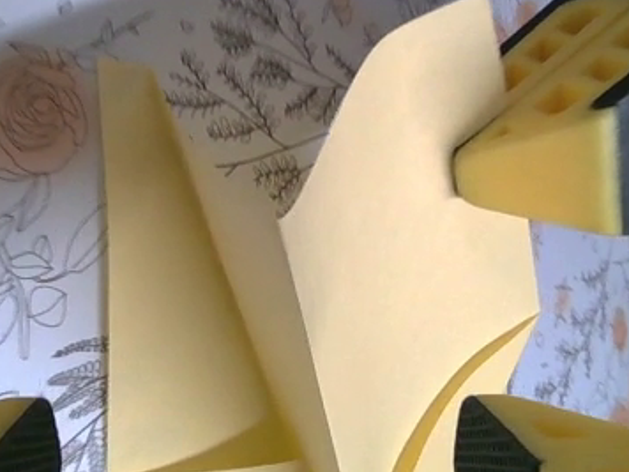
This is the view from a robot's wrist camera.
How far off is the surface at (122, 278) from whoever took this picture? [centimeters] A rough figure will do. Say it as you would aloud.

sixteen centimetres

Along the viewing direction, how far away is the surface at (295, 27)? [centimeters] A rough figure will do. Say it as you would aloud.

twenty-one centimetres

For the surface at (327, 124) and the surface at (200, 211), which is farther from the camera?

the surface at (327, 124)

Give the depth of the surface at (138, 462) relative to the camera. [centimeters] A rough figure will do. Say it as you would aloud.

sixteen centimetres

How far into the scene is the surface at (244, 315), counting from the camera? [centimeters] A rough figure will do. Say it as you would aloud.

eighteen centimetres

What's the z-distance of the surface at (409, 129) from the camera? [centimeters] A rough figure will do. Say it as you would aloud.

sixteen centimetres

